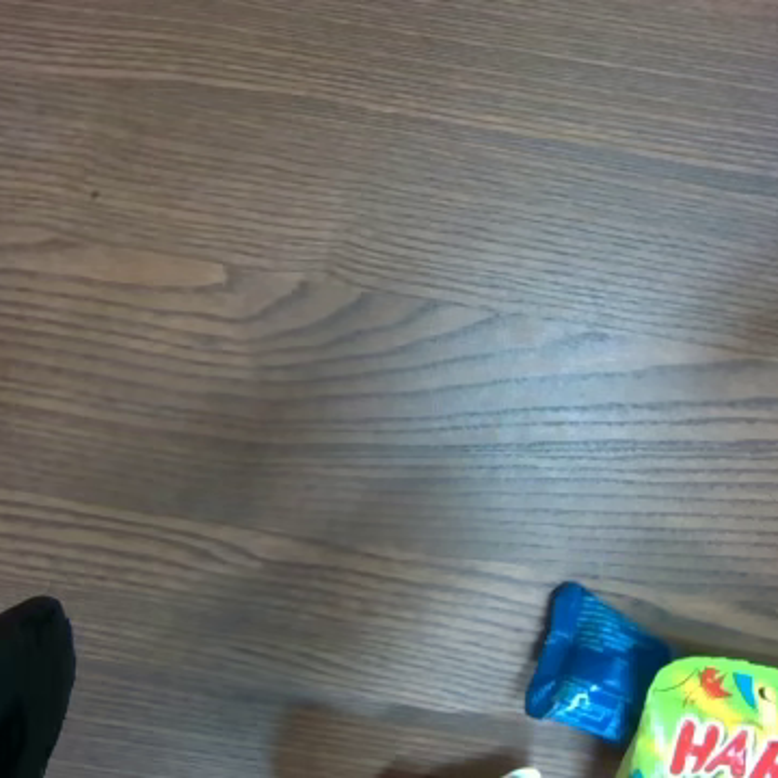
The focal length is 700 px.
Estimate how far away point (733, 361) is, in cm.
34.8
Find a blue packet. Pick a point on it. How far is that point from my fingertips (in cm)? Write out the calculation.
Where the fingertips would meet: at (424, 640), depth ≈ 9.5 cm
Blue packet: at (599, 662), depth ≈ 31.0 cm
Ahead = object depth − fingertip depth = 31.0 − 9.5 = 21.5 cm
Right of the fingertips ≈ 7.5 cm
Down from the fingertips ≈ 8.6 cm
Distance = √(ahead² + right² + down²) = √(21.5² + 7.5² + 8.6²) = 24.3 cm
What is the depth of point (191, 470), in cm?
33.4
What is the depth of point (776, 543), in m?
0.34
